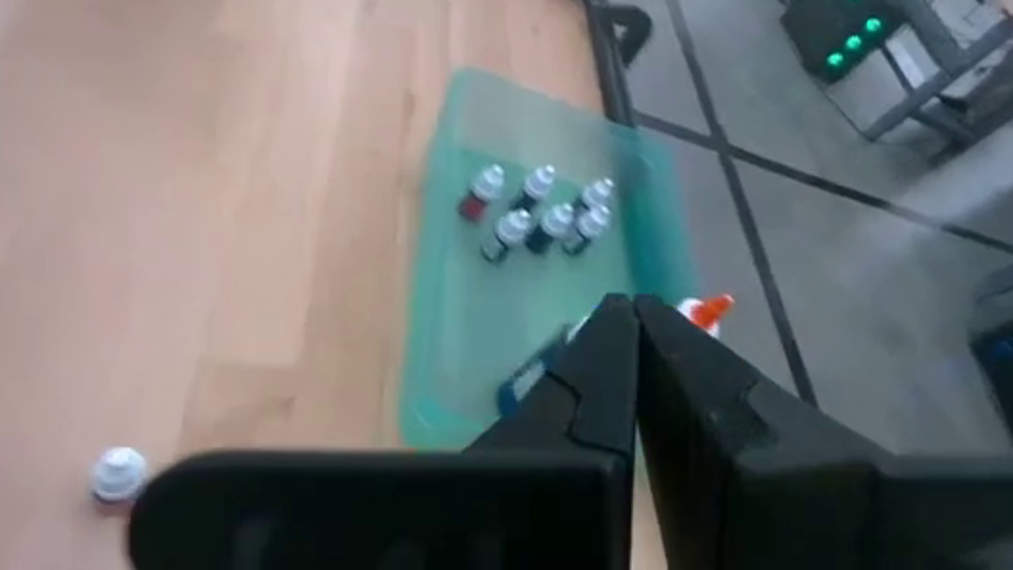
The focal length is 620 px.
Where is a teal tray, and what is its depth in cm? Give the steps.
Location: (490, 309)
Edge pixels: (417, 255), (692, 288)
Size in the image = sqrt((692 - 417)**2 + (288 - 255)**2) = 277 px
Physical size ~ 19.0 cm
Distance = focal length * physical size / size in the image = 620 * 19.0 / 277 = 42.5 cm
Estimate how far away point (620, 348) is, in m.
0.081
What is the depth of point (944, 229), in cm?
321.1
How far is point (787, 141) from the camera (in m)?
2.913
